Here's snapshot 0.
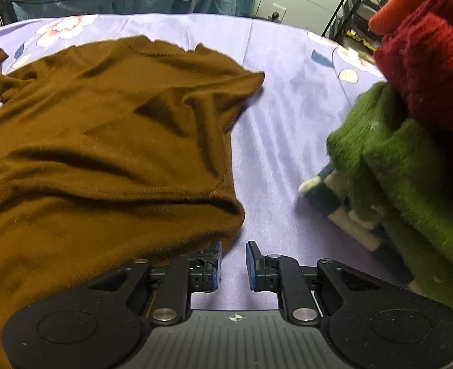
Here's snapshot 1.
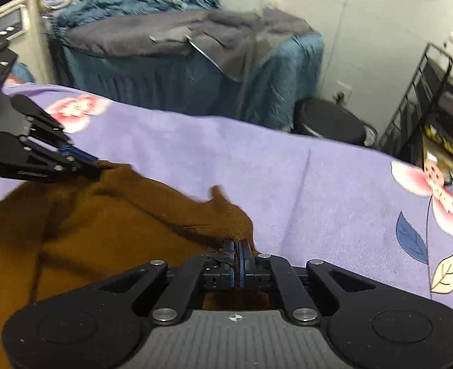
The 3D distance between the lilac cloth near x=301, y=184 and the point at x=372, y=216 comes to 9 centimeters.
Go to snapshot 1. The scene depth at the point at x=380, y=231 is 20 centimeters.
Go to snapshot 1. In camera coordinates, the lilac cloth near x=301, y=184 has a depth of 25 centimeters.
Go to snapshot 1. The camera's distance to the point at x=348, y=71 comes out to 94 centimeters.
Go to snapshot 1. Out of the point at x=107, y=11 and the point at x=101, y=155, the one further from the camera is the point at x=107, y=11.
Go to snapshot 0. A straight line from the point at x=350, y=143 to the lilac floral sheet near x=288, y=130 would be 13 centimeters long.
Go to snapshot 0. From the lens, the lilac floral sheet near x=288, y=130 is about 27 centimeters away.
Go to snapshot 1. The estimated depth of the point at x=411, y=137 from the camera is 51 centimeters.
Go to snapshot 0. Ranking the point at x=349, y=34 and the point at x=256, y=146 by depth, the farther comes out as the point at x=349, y=34.
